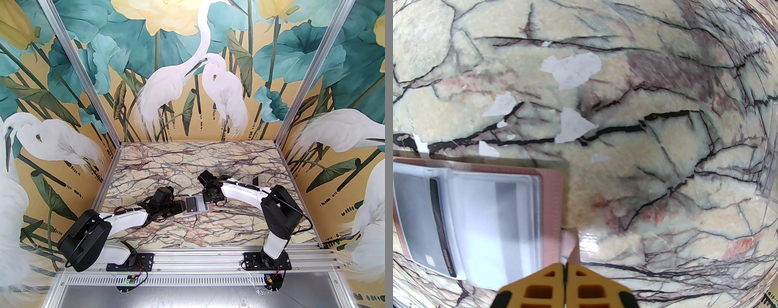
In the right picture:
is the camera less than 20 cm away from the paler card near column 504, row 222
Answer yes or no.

Yes

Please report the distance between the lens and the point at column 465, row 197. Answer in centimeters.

Its depth is about 12.2 cm.

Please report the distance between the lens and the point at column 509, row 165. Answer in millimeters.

Estimated at 131 mm.

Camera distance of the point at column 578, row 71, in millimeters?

Somewhere near 123 mm.

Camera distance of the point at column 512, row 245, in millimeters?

Looks like 125 mm.

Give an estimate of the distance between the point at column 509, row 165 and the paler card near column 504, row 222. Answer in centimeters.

Roughly 3.8 cm.

